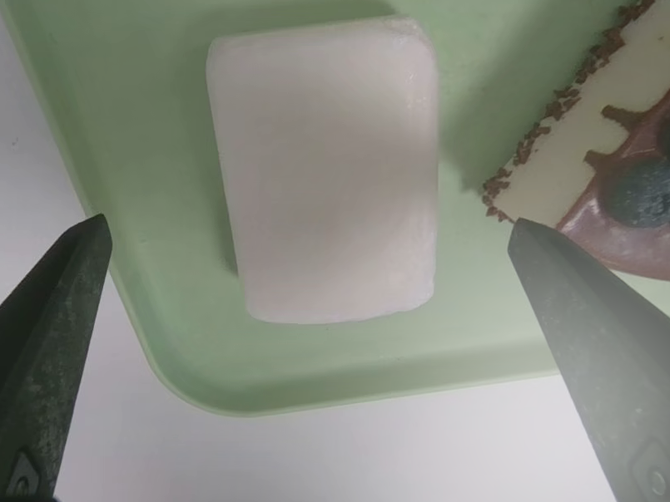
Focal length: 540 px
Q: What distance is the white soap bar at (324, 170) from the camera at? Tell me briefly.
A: About 14.4 cm.
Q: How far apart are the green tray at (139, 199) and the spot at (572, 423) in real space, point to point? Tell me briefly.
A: The distance is about 18.7 cm.
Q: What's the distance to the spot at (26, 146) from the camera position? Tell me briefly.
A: About 16.5 cm from the camera.
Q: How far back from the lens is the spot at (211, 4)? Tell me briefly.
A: Looks like 14.9 cm.
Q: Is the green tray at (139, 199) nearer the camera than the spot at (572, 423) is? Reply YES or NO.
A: YES
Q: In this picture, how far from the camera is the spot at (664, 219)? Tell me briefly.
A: 12.8 cm.
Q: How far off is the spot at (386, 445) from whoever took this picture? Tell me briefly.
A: About 22.6 cm.
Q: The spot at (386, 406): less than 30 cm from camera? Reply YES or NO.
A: YES
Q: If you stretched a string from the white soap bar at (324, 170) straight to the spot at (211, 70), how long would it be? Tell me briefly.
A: Somewhere around 3.9 cm.
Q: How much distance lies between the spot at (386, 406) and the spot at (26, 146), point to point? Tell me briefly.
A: Roughly 16.3 cm.
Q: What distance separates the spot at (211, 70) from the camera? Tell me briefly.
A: Around 13.5 cm.
